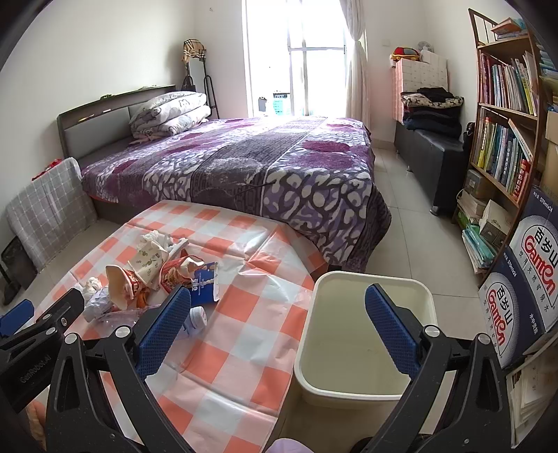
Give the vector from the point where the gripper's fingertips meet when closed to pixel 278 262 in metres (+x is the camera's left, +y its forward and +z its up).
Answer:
(0.002, 0.299, -0.033)

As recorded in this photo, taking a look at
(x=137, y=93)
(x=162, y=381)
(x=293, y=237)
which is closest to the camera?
(x=162, y=381)

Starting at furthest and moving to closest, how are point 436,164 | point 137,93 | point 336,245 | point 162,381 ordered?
1. point 137,93
2. point 436,164
3. point 336,245
4. point 162,381

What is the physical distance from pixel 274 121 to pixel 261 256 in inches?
53.33

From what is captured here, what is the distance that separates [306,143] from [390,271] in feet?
1.94

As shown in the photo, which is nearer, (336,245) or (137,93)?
(336,245)

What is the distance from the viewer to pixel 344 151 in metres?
0.70

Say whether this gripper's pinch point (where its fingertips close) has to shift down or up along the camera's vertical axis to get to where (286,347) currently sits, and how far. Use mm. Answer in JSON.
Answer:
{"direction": "down", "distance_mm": 130}

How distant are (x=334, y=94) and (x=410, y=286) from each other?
2.44 m

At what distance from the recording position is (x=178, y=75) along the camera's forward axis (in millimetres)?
1974

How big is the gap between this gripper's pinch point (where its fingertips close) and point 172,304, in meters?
0.07

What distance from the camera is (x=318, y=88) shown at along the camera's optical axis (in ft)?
6.95

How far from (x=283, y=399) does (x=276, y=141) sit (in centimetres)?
84.9

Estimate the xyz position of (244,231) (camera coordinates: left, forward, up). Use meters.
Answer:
(0.080, 0.497, -0.010)

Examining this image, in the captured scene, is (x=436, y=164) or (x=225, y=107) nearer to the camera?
(x=436, y=164)

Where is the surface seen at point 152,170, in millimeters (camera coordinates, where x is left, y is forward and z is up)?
(512, 738, 229)

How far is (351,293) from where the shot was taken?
15.15 inches

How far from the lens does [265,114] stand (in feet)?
8.41

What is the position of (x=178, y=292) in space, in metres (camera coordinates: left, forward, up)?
(0.048, 0.091, -0.031)

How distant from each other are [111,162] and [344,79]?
2347mm

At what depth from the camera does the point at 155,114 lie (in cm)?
137.1

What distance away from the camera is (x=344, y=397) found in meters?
0.20

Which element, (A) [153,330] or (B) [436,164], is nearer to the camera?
(A) [153,330]

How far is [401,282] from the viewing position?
0.34 meters

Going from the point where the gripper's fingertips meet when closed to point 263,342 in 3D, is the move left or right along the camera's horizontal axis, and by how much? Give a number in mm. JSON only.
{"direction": "left", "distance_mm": 24}

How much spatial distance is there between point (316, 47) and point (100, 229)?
273.5cm

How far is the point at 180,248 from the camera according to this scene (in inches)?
16.51
